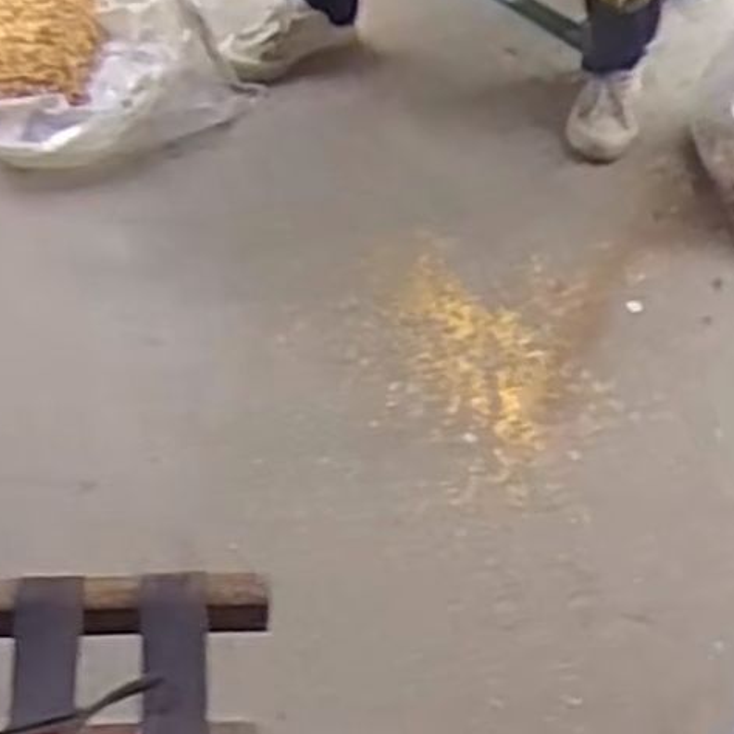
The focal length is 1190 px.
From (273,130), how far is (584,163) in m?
0.414

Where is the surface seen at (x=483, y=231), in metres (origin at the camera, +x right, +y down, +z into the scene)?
(0.152, -0.177, 1.562)

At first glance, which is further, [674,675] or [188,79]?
[188,79]

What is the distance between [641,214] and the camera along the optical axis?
5.144ft

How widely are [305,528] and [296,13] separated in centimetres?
71.4

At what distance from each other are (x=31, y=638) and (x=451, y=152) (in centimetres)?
94.1

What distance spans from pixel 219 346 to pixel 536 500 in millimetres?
383

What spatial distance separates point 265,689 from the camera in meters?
1.056

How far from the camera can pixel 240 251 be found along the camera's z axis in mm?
1400

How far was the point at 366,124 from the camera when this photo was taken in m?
1.530

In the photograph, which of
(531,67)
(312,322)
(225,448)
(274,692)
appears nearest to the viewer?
(274,692)

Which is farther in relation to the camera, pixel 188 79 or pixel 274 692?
pixel 188 79

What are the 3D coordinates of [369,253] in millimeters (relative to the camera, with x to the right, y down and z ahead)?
(2, -139, 1447)

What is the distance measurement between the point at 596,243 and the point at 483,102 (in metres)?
0.240

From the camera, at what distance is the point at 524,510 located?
1261 millimetres

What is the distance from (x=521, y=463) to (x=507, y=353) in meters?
0.145

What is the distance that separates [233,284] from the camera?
4.539 feet

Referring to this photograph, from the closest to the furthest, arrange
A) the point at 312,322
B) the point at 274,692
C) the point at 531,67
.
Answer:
the point at 274,692, the point at 312,322, the point at 531,67

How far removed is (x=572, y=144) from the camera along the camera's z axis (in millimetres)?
1576

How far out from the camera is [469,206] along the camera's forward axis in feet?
5.117

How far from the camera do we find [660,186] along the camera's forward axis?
1591mm

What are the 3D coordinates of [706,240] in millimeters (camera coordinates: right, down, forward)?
(429, -160, 1536)

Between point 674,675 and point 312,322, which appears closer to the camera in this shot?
point 674,675
